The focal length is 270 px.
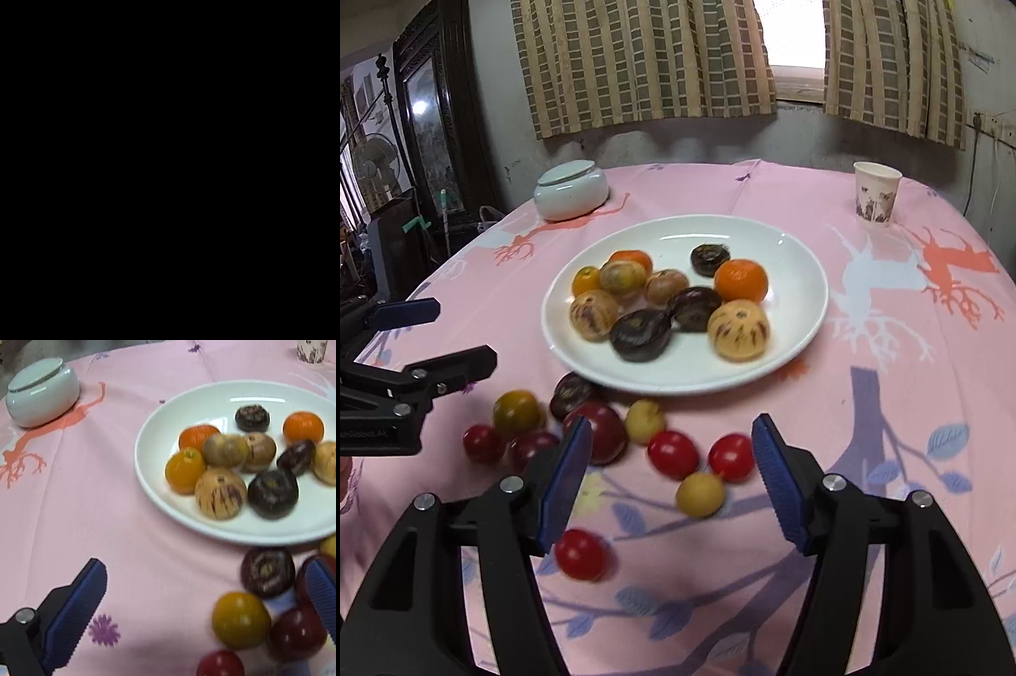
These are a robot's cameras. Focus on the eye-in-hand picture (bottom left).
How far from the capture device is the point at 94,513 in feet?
0.868

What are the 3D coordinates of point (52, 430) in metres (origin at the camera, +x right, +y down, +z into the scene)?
(-0.185, -0.117, 0.385)

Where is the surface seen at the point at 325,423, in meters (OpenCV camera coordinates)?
(0.194, -0.104, 0.280)

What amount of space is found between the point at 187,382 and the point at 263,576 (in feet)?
1.122

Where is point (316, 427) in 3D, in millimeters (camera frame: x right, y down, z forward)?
(152, -82, 238)

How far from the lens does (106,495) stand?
10.92 inches

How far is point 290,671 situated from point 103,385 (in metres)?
0.488

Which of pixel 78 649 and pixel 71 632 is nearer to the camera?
pixel 71 632

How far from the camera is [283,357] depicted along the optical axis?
43.4cm

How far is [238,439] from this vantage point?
0.723ft

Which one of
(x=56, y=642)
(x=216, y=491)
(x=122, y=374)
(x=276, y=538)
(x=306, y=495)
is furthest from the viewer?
(x=122, y=374)

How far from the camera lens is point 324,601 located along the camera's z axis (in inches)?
3.45

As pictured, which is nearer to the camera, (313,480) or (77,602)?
(77,602)

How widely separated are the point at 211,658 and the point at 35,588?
16.4cm

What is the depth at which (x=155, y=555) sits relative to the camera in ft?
0.744

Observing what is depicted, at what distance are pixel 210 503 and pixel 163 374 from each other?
0.327m

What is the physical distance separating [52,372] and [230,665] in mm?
447

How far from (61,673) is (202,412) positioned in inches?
12.62

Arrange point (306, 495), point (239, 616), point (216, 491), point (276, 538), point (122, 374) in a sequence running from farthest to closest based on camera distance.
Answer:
point (122, 374) → point (306, 495) → point (216, 491) → point (276, 538) → point (239, 616)

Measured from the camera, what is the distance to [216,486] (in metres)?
0.208

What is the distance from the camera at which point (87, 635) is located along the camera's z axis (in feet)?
0.622

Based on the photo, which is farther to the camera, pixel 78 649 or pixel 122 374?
pixel 122 374

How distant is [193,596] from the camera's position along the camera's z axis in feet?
0.654
